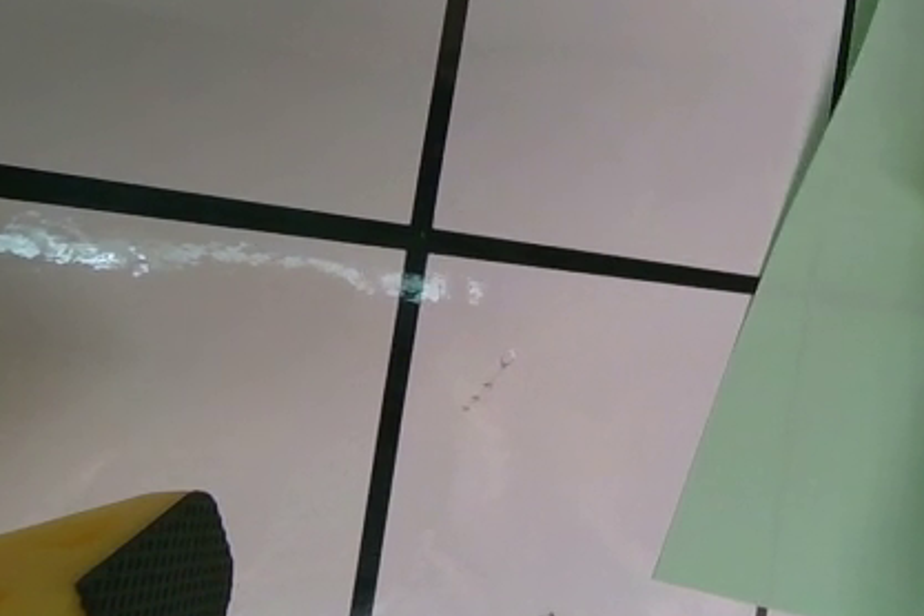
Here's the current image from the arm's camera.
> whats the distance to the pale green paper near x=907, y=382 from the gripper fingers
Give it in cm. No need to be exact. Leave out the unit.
16
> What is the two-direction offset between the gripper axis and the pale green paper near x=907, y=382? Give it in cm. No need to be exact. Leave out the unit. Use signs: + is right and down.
[8, 7]
